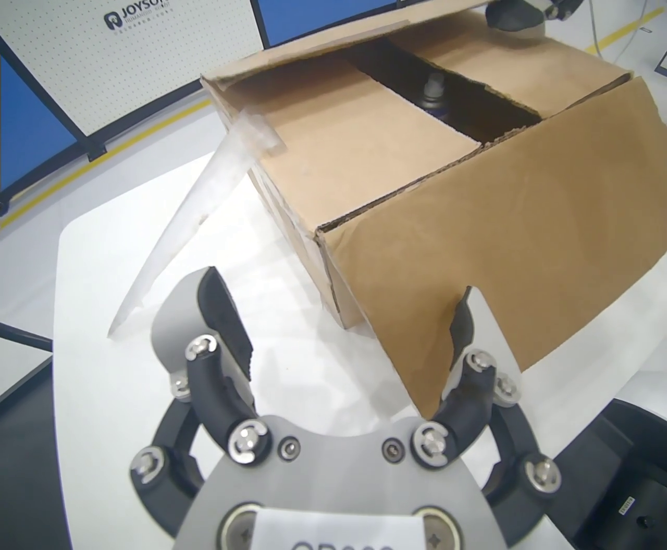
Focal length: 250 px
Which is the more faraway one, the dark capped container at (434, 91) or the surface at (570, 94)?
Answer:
That's the dark capped container at (434, 91).
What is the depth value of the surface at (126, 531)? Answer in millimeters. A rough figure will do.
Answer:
Its depth is about 200 millimeters.
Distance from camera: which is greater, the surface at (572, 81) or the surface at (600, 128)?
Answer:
Farther: the surface at (572, 81)
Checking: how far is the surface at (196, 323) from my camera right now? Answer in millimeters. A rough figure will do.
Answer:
It's about 84 millimeters away.
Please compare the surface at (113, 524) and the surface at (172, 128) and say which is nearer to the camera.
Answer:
Closer: the surface at (113, 524)
